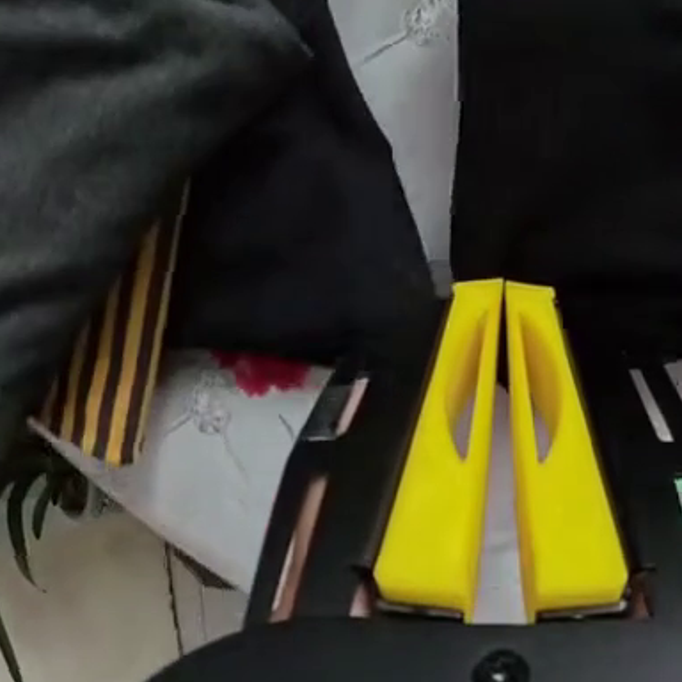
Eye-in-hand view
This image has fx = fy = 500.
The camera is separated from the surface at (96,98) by 17 cm.
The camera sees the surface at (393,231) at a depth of 18 cm.
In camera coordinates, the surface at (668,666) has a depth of 4 cm.
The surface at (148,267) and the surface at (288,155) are 8 cm apart.
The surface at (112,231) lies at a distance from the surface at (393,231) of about 11 cm.
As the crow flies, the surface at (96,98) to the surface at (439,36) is 15 cm.
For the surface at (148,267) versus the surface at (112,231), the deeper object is the surface at (148,267).
